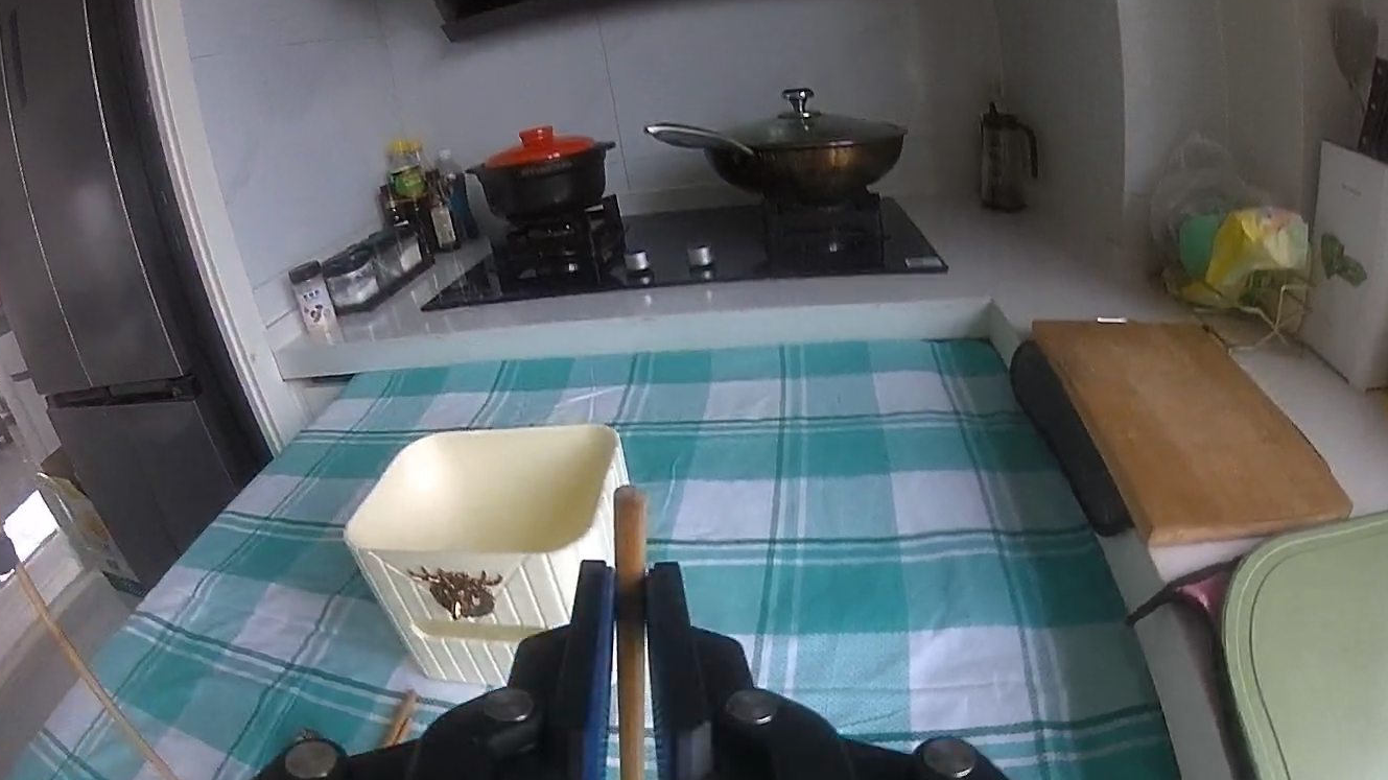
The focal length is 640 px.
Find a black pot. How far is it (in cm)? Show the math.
Location: (540, 187)
Endpoints: (486, 195), (605, 173)
Span in pixels = √((605 - 486)² + (195 - 173)²) = 121 px
Physical span ≈ 19.8 cm
Distance from the camera = focal length · physical span / span in pixels = 640 · 19.8 / 121 = 104.7 cm
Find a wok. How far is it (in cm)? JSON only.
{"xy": [806, 155], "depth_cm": 79.1}
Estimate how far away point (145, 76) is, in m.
0.645
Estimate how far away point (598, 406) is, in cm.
70.7
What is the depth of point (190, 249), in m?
0.783
